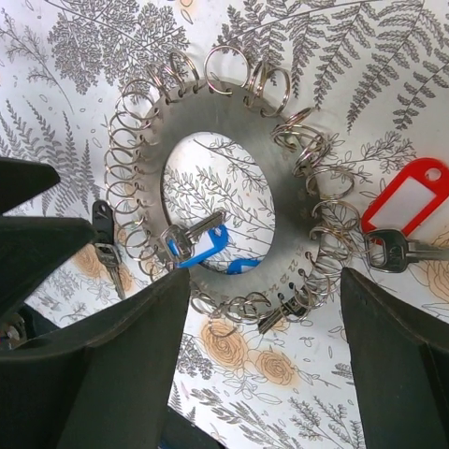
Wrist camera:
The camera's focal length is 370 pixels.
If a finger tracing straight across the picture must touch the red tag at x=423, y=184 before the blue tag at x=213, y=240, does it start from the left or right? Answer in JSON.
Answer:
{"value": "right"}
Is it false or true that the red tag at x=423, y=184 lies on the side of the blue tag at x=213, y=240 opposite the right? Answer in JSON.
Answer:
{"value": "false"}
